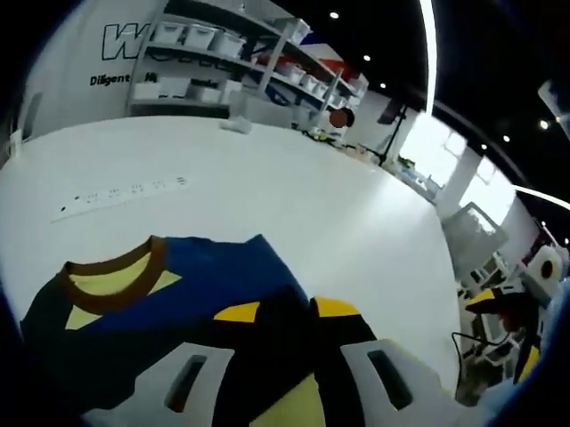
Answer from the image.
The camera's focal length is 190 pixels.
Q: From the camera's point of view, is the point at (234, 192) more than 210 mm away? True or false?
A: true
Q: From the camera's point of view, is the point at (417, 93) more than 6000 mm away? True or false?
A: false
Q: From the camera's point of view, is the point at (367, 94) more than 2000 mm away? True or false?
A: true
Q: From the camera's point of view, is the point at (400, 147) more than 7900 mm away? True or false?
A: false
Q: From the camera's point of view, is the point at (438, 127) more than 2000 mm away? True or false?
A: true
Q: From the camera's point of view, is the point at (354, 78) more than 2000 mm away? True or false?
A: true
